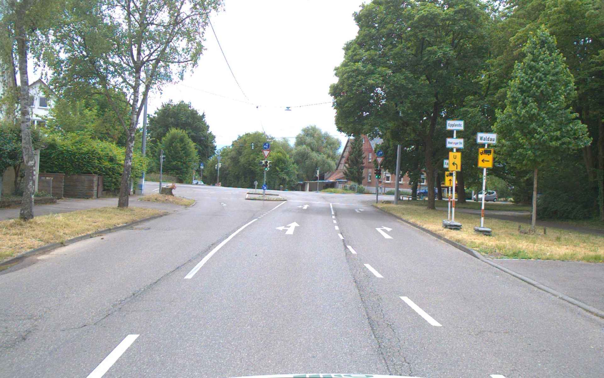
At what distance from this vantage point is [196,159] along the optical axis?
76.9 m

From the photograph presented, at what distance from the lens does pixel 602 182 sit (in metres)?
25.6

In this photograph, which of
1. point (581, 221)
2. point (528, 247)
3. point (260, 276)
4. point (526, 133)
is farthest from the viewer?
point (581, 221)

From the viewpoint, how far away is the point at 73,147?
87.2ft

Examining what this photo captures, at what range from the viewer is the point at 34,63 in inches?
531

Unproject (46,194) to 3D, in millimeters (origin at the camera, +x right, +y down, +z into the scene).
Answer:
(-10979, 356, 21410)

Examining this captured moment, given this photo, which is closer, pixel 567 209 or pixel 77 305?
pixel 77 305

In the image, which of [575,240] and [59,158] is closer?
[575,240]

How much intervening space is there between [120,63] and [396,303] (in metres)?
14.5

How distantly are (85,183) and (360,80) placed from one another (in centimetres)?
1589

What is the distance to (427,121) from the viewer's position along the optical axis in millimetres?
36345

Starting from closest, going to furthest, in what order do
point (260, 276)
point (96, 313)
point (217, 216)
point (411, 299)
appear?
point (96, 313) → point (411, 299) → point (260, 276) → point (217, 216)

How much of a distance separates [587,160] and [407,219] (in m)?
11.7

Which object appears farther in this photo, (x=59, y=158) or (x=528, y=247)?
(x=59, y=158)

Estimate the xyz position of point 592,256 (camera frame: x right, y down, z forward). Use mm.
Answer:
(6737, 1579, 11976)

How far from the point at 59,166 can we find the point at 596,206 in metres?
28.5

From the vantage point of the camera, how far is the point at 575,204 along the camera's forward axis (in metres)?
27.6

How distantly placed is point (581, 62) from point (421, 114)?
45.8ft

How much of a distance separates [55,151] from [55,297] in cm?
2189

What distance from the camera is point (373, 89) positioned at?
93.7ft

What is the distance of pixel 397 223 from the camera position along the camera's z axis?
2200cm

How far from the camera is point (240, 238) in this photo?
13964 millimetres

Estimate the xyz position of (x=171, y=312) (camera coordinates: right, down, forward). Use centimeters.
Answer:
(-165, 145, 616)
